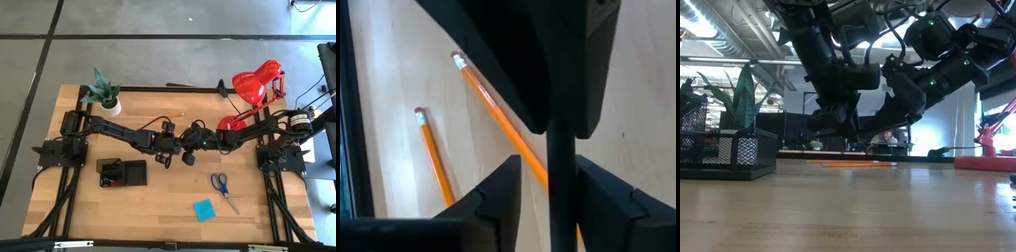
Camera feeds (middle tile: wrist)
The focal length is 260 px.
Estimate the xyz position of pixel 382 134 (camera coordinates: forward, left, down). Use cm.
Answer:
(31.6, 14.7, 1.1)

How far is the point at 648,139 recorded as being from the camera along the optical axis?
13.5 cm

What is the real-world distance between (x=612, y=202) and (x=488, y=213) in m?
0.03

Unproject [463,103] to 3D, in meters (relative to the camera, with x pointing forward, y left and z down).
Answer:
(0.226, 0.037, -0.019)

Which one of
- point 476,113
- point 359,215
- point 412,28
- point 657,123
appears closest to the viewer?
point 657,123

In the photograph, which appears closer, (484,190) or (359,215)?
(484,190)

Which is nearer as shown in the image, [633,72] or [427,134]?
[633,72]

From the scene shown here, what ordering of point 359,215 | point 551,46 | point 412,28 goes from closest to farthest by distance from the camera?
point 551,46 → point 412,28 → point 359,215

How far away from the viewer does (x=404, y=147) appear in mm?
286

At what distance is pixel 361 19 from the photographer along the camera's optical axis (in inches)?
13.69

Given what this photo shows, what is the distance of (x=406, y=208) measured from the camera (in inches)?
11.27

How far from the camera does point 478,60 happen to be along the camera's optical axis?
0.07m

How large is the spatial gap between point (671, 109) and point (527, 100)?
0.09 meters

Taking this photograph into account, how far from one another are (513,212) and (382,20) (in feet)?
1.02

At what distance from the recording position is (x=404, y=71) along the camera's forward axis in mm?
283

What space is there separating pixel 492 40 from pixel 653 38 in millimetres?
105

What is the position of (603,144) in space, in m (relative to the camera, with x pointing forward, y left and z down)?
(0.151, -0.056, 0.011)

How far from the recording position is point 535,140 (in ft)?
0.59

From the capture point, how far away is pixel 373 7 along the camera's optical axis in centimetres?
32.6

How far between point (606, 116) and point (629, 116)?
12 millimetres

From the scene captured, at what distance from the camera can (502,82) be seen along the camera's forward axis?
0.08 metres

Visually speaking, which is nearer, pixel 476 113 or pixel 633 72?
pixel 633 72
